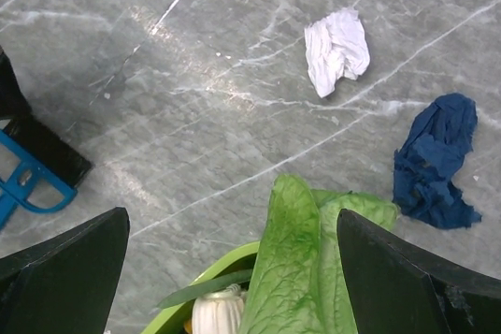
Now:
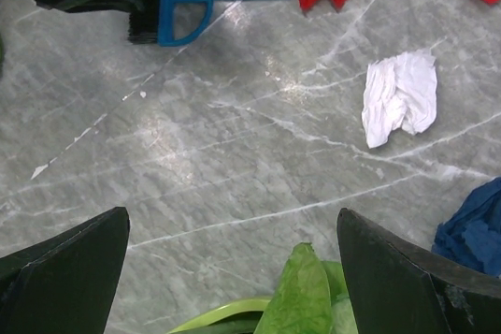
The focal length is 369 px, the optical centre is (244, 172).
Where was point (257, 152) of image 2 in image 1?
[224, 126]
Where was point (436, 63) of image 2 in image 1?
[359, 16]
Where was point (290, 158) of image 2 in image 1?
[254, 124]
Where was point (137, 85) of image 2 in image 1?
[100, 88]
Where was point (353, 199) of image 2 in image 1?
[317, 148]
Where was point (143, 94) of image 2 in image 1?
[107, 95]
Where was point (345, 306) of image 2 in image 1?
[328, 209]
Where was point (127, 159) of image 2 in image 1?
[103, 159]
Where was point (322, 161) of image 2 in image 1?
[283, 121]
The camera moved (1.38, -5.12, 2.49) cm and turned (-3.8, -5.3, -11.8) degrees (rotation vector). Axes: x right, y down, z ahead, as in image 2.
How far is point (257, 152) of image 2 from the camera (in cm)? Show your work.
In image 1: (224, 126)
Lens distortion: small
With the camera's turn undone = (224, 126) rotated by (3.8, 5.3, 11.8) degrees = (270, 101)
Parallax in y = 101 - 152 = -51 px
Pixels from centre = 101 - 172 = -71 px
Depth = (focal length * move down - pixels from centre * move ahead) / parallax = (369 * (-5.12) - (-71) * 2.49) / (-51) = (-1889.28 - (-176.79)) / (-51) = -1712.49 / (-51) = 33.6 cm
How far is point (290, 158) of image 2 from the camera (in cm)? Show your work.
In image 1: (254, 124)
Lens distortion: small
With the camera's turn undone = (254, 124) rotated by (3.8, 5.3, 11.8) degrees = (301, 105)
Parallax in y = 105 - 158 = -53 px
Pixels from centre = 105 - 172 = -67 px
Depth = (focal length * move down - pixels from centre * move ahead) / parallax = (369 * (-5.12) - (-67) * 2.49) / (-53) = (-1889.28 - (-166.83)) / (-53) = -1722.45 / (-53) = 32.5 cm
